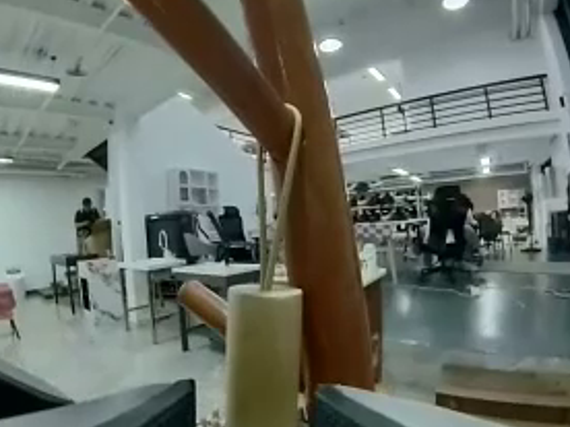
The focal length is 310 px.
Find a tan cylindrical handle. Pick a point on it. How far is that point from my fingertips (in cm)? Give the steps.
Where the fingertips would meet: at (233, 383), depth ≈ 10.7 cm
Tan cylindrical handle: at (263, 339), depth ≈ 10.7 cm
Ahead = object depth - fingertip depth = 10.7 - 10.7 = 0.0 cm
Right of the fingertips ≈ 1.0 cm
Down from the fingertips ≈ -1.7 cm
Total distance = √(ahead² + right² + down²) = √(0.0² + 1.0² + (-1.7)²) = 2.0 cm
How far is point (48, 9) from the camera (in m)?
1.659
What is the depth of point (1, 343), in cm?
290.7
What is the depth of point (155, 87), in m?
3.377
